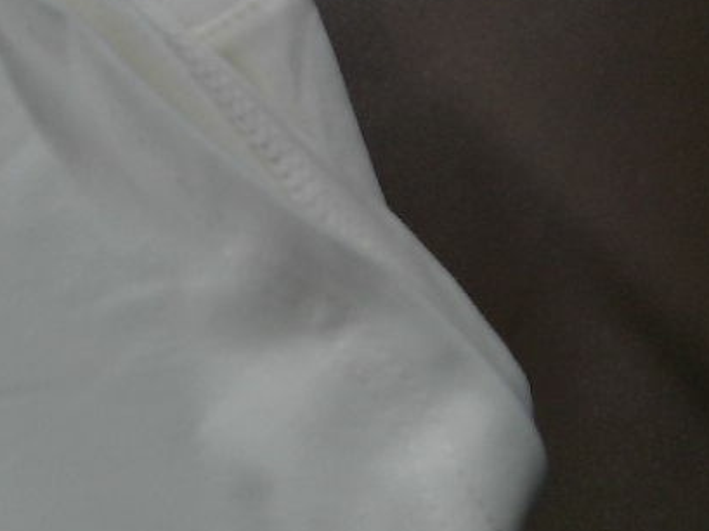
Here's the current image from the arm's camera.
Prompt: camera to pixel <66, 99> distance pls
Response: 13.9 centimetres

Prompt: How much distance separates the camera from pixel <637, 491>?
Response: 15.6 centimetres

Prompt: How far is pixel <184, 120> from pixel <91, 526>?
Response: 7.4 centimetres

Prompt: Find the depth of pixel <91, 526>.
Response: 14.2 centimetres

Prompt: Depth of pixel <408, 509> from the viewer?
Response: 14.0 centimetres

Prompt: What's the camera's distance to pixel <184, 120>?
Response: 13.9 centimetres

